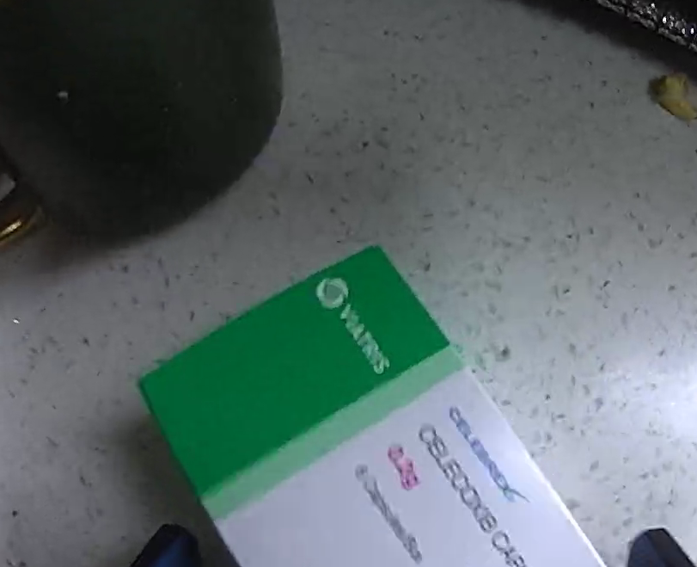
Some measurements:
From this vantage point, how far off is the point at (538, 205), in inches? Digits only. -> 5.4
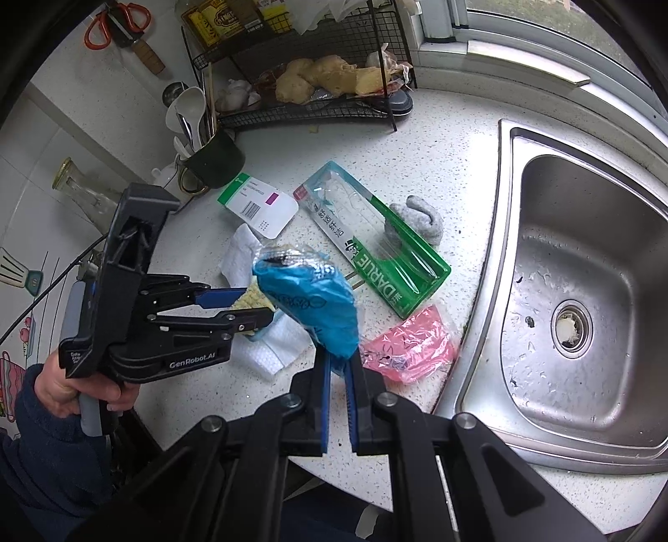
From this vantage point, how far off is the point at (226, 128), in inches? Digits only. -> 16.9
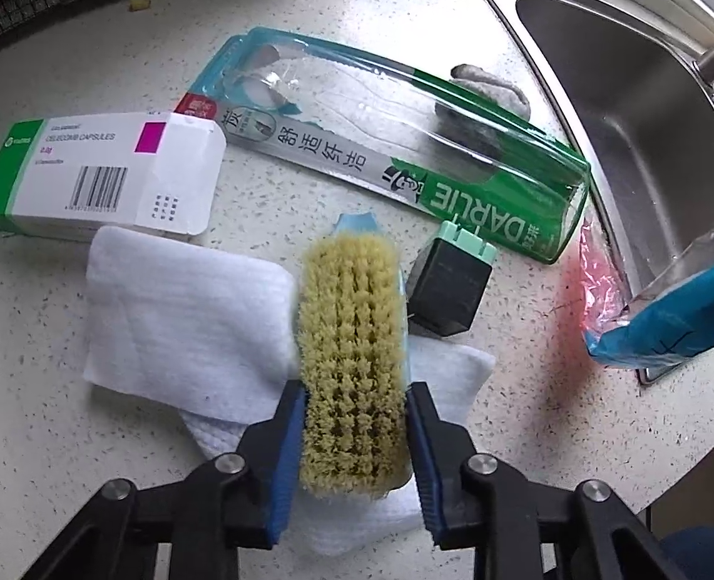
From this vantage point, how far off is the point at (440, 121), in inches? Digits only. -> 6.5
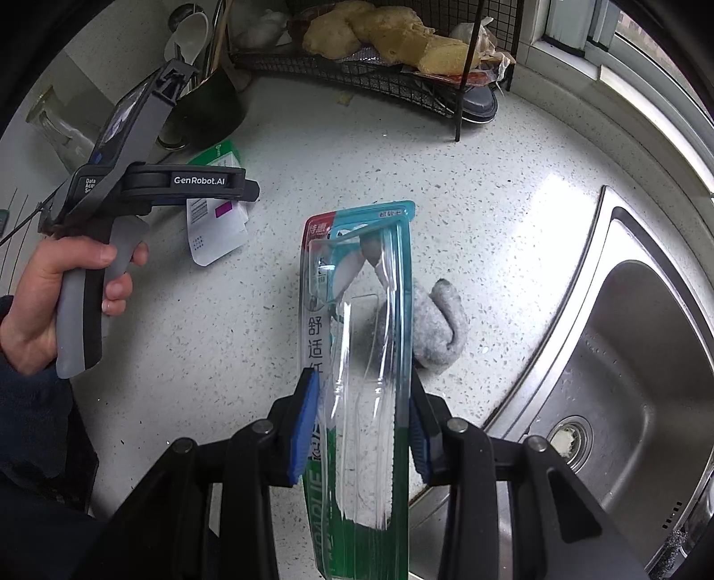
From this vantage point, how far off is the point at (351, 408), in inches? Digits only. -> 4.2
